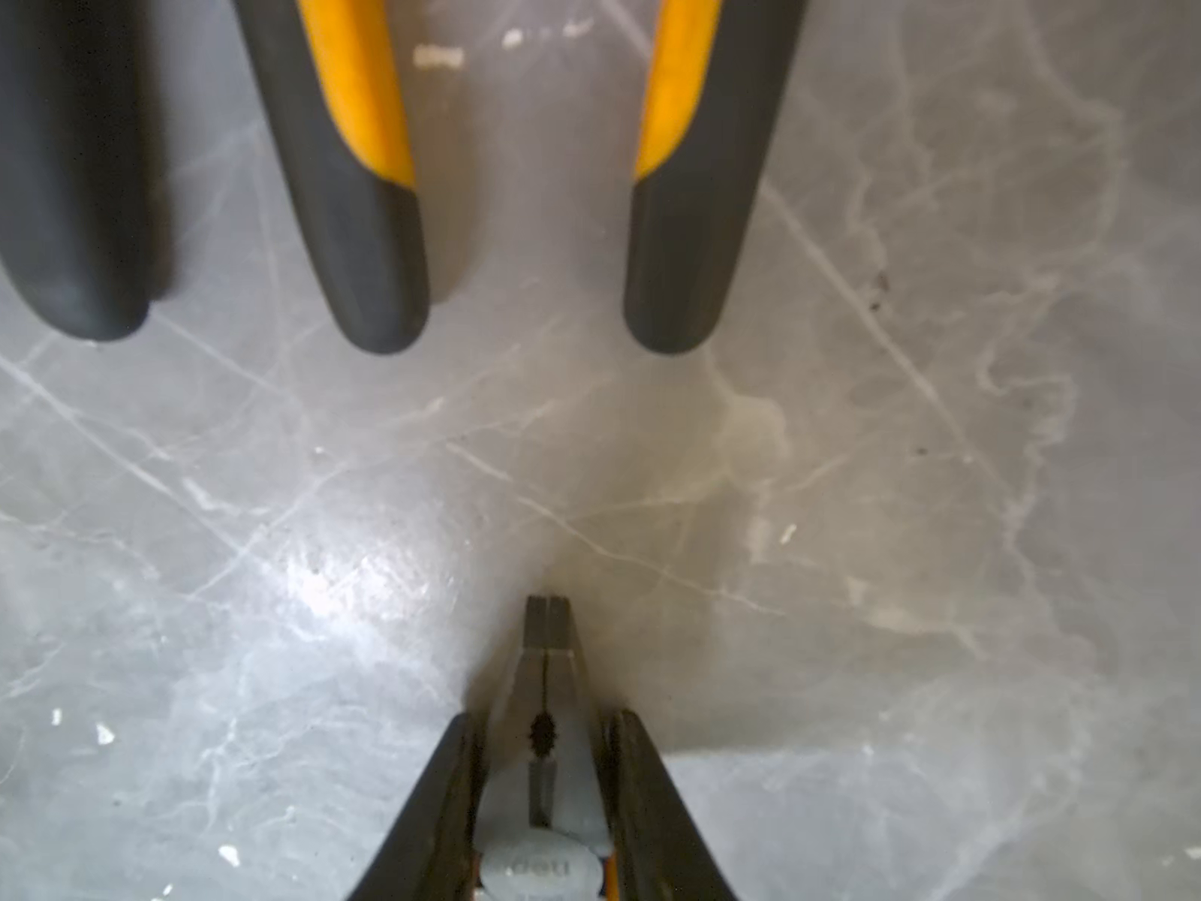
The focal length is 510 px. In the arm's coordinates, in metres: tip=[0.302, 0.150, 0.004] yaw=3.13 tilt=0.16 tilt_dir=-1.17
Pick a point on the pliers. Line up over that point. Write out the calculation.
Pliers: at (545, 812)
Where the gripper would land: (535, 742)
Error right in the image ≈ 0.002 m
Error up in the image ≈ 0.002 m
Image right, in the arm's axes = (cos(yaw), sin(yaw)) = (cos(3.13), sin(3.13)) = (-1.000, 0.012)
Image up, in the arm's axes = (-sin(yaw), cos(yaw)) = (-0.012, -1.000)
Move = error right * image right + error up * image up = 0.002 * (-1.000, 0.012) + 0.002 * (-0.012, -1.000) = (-0.002, -0.002) m
New position = tip + move = (0.302, 0.150) + (-0.002, -0.002) = (0.300, 0.148) m
Length of the move = sqrt((-0.002)^2 + (-0.002)^2) = 0.003 m
Already lined up (within 0.02 m)? 0.003 < 0.02, so yes
